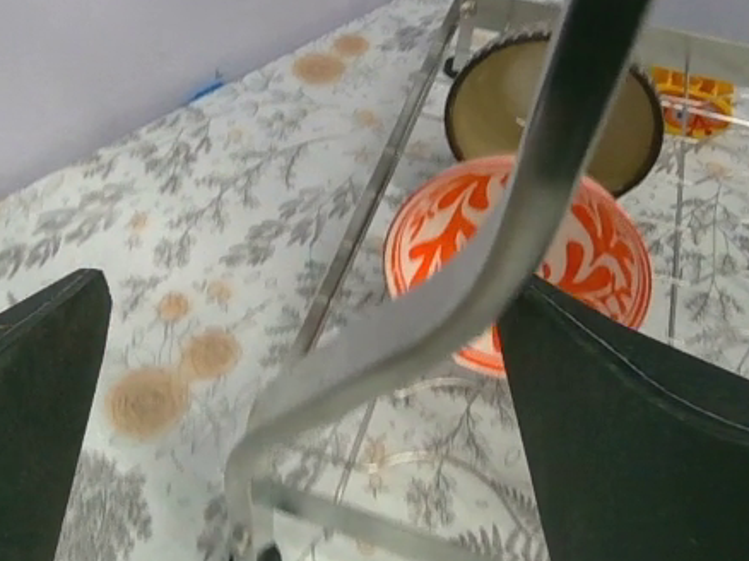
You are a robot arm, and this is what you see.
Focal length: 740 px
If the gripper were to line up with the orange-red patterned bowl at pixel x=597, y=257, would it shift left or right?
right

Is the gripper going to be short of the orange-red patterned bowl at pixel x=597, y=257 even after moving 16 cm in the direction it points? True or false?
false

